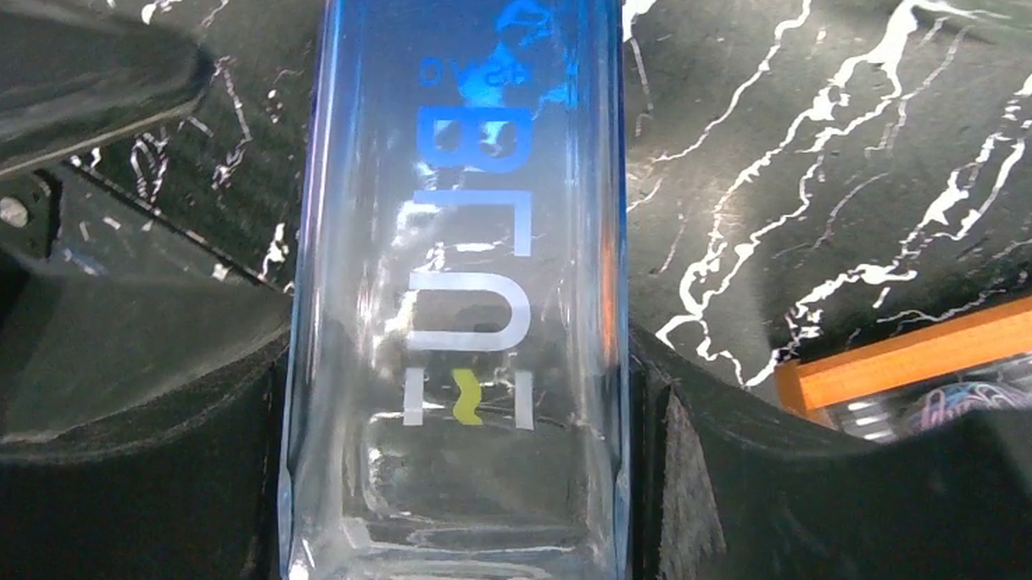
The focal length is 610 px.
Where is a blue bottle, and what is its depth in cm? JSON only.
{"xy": [455, 478], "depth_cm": 9.8}
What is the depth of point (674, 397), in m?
0.09
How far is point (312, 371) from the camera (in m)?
0.10
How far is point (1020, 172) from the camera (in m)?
0.24
